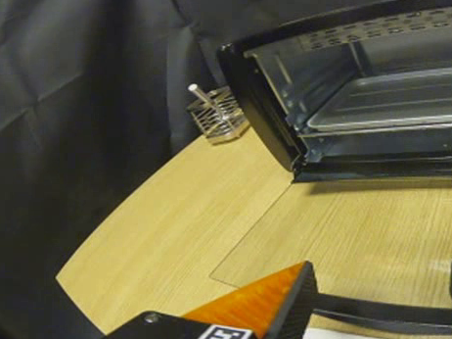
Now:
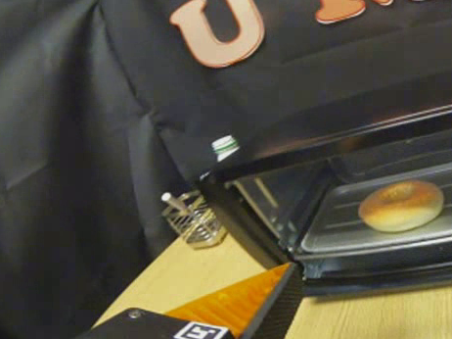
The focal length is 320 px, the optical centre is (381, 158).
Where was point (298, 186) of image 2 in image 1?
[318, 72]
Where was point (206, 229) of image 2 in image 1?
[229, 125]
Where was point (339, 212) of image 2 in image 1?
[352, 99]
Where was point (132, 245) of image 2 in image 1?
[156, 150]
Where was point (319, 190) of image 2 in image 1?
[339, 81]
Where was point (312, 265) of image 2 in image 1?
[315, 148]
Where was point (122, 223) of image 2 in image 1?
[150, 129]
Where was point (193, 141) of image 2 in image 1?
hidden
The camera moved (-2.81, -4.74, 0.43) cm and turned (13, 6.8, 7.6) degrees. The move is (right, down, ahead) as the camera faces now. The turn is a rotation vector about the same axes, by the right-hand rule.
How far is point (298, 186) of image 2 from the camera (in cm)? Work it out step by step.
In image 1: (318, 72)
Lens distortion: too large to triangulate
Depth by eye ≈ 32.9 cm
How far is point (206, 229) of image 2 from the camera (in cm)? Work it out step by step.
In image 1: (229, 125)
Lens distortion: too large to triangulate
Depth by eye ≈ 46.6 cm
